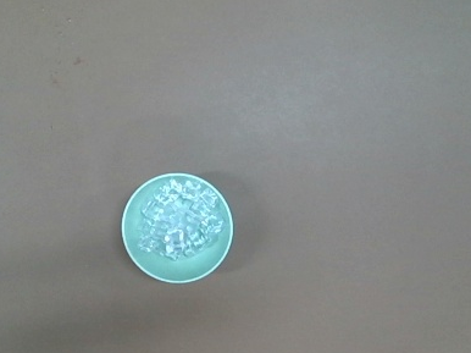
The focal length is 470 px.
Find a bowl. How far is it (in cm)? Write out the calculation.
Position in the image: (139, 246)
Edges: (138, 188), (217, 267)
Size in pixels = sqrt((217 - 138)^2 + (267 - 188)^2) = 112 px
Actual size: about 13.5 cm
Distance from the camera = focal length * actual size / size in pixels = 470 * 13.5 / 112 = 56.7 cm
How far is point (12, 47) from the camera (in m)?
0.585
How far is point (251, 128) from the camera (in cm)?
60.5
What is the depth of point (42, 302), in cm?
63.7
